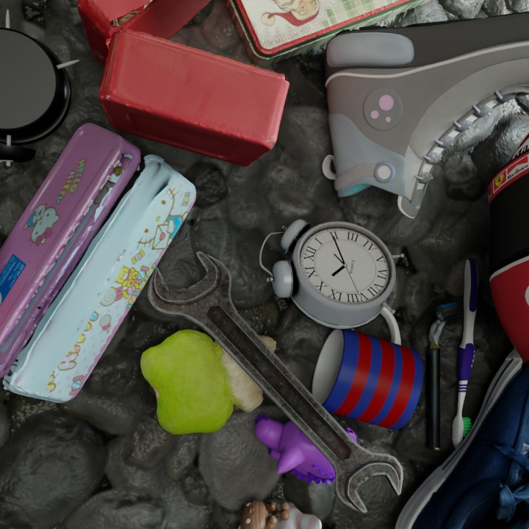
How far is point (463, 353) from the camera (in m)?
0.650
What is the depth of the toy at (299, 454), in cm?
58.7
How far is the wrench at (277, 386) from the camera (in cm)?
55.2
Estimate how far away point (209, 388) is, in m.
0.561
